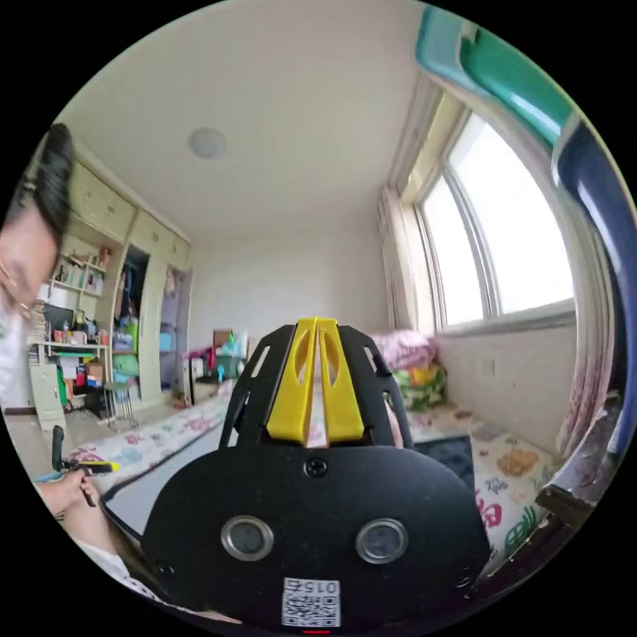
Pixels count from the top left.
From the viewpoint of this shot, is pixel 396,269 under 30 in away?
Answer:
No.
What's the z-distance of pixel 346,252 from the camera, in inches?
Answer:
Approximately 113.7 in.
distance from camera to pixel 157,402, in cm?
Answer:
Approximately 209.4 cm.
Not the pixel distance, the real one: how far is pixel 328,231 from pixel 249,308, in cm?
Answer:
Approximately 180.2 cm.
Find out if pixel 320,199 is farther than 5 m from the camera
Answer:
No.
